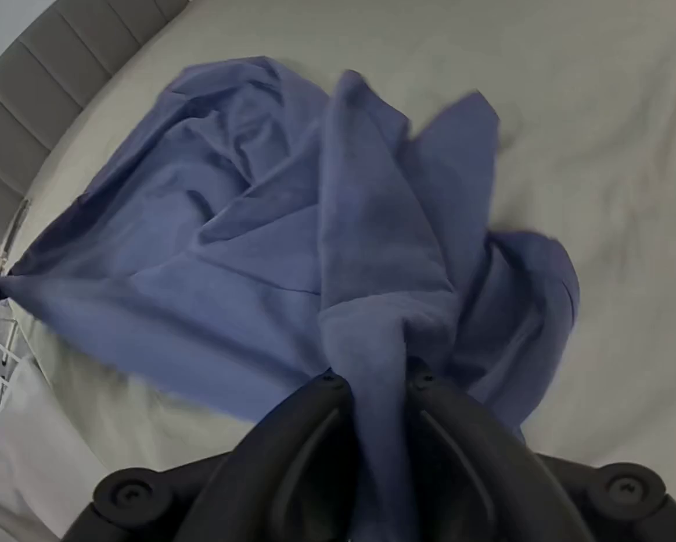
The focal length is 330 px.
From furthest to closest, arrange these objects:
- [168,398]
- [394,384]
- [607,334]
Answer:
1. [168,398]
2. [607,334]
3. [394,384]

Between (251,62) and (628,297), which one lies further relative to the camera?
(251,62)

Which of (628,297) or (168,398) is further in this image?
(168,398)

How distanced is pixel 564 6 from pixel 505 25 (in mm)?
100

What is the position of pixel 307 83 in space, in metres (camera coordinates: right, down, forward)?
(-0.033, -0.178, 0.282)

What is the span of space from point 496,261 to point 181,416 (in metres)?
0.224

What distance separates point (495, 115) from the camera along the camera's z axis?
20.4 cm

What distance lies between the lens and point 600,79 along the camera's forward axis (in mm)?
185

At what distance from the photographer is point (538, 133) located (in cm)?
19.2

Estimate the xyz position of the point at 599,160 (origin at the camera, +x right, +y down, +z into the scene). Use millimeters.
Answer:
(177, -70, 167)

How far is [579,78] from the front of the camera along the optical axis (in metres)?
0.193

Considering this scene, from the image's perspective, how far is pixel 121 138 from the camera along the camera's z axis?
450 millimetres

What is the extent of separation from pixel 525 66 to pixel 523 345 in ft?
0.790

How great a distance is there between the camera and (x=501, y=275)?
15.6 centimetres

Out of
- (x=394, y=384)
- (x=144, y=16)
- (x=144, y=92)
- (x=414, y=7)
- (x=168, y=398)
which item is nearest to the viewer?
(x=394, y=384)

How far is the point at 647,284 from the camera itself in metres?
0.133

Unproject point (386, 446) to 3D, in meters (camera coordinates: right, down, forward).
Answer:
(0.013, 0.052, 0.090)

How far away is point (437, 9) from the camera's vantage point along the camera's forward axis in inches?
11.69

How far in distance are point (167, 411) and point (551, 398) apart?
0.793ft

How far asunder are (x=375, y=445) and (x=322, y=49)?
39.5 cm

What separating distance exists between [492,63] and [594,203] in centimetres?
16.4

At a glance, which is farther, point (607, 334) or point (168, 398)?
point (168, 398)

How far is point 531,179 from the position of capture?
0.183 meters
